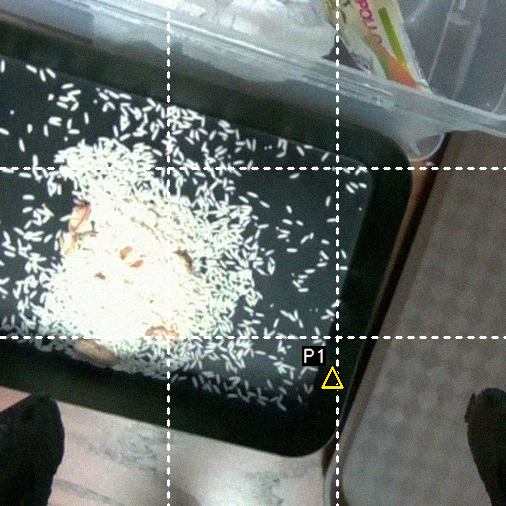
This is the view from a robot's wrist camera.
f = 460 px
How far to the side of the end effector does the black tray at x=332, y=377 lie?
right 1.8 inches

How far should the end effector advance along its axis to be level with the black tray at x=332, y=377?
about 5.9 inches

